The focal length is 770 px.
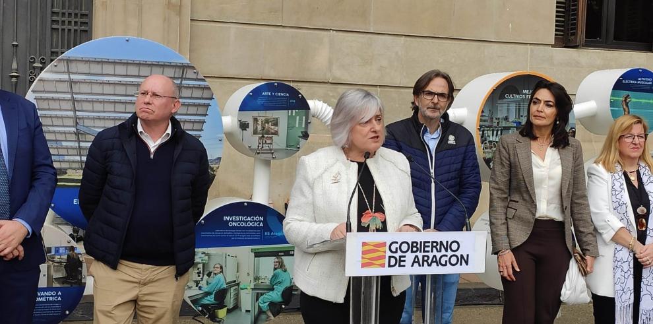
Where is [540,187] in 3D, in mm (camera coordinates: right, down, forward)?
(1193, 140, 4312)

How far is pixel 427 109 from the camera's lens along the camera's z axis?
4414 mm

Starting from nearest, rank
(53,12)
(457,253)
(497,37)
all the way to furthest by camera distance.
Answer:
1. (457,253)
2. (53,12)
3. (497,37)

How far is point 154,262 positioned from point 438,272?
1.47 meters

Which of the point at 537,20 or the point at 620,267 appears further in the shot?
the point at 537,20

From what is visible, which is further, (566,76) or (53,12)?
(566,76)

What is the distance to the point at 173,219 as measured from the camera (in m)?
3.83

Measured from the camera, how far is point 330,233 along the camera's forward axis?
10.7 feet

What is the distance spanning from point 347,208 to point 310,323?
0.67 metres

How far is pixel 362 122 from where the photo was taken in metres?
3.44

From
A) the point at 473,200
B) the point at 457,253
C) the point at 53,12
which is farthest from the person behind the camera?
the point at 53,12

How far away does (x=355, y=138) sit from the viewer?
3471 mm

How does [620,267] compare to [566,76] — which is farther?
[566,76]

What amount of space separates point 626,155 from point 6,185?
3.48 meters

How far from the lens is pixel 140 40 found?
473 cm

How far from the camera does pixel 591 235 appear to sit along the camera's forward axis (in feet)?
14.5

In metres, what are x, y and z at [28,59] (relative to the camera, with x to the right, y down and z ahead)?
(-2.68, -0.93, 6.97)

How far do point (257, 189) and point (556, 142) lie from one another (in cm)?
211

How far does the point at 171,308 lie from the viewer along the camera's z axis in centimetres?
398

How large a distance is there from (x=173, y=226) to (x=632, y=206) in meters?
2.70

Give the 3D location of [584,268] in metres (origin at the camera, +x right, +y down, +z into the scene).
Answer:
(1.47, 0.61, 4.39)

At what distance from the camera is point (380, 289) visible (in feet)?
11.5

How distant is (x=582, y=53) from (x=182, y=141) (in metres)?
6.05
